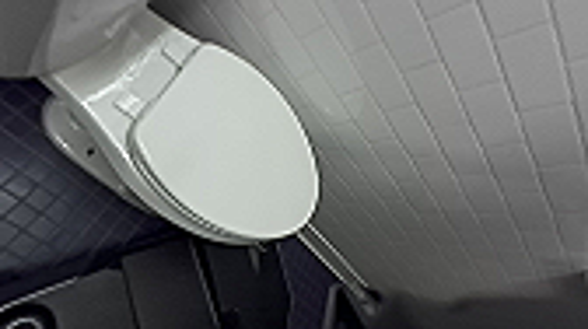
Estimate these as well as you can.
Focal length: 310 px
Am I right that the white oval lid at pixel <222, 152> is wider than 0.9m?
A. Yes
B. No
B
